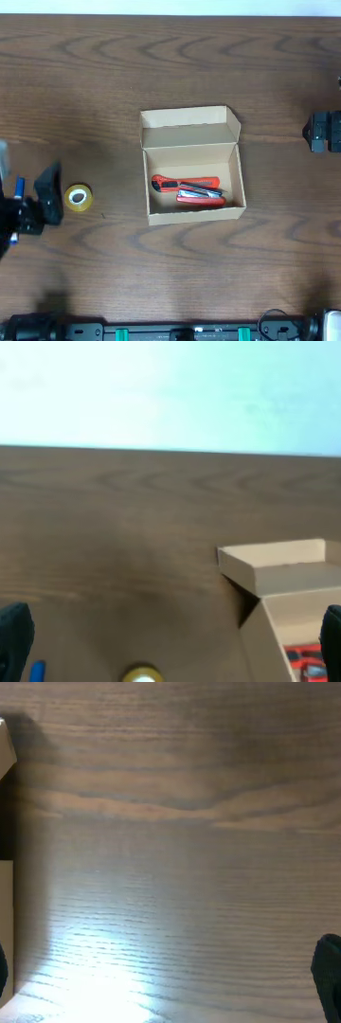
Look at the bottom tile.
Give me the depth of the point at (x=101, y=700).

approx. 28.4 centimetres

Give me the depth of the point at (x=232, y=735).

approx. 27.9 centimetres

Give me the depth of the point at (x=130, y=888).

approx. 28.4 centimetres

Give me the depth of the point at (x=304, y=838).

approx. 27.7 centimetres

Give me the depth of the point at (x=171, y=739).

approx. 28.1 centimetres

